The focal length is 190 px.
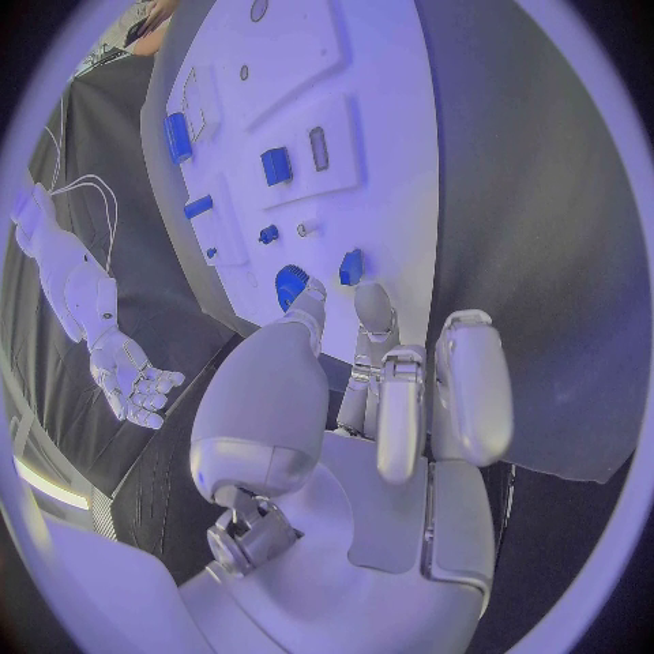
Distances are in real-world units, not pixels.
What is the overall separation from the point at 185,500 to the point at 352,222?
39.35 inches

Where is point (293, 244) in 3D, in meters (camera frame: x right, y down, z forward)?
(-0.038, -0.072, 0.183)

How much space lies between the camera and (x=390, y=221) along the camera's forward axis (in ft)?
0.38

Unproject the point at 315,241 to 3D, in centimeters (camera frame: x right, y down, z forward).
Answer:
(-1.3, -6.7, 16.6)

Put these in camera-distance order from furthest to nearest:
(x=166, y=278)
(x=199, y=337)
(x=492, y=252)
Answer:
1. (x=199, y=337)
2. (x=166, y=278)
3. (x=492, y=252)

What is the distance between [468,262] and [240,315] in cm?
40.1

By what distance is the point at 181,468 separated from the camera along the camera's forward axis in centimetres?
62.9

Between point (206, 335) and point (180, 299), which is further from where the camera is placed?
point (206, 335)

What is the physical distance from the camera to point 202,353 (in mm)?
1081

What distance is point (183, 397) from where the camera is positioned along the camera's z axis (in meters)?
0.94

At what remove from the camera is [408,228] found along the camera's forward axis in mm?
113

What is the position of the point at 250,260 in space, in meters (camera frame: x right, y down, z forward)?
(-0.114, -0.080, 0.244)

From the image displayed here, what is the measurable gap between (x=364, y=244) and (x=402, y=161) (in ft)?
0.20

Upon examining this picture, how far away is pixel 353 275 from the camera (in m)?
0.14

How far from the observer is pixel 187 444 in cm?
71.6

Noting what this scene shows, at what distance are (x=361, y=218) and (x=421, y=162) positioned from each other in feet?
0.18

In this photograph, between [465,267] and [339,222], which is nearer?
[465,267]

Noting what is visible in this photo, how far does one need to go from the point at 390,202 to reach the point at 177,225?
1.752 ft

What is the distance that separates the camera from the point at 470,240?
0.10m

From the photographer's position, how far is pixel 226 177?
174 mm

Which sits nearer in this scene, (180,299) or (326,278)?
(326,278)

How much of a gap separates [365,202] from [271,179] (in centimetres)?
7.2

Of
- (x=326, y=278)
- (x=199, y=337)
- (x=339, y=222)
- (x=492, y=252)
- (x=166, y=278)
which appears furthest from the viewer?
(x=199, y=337)
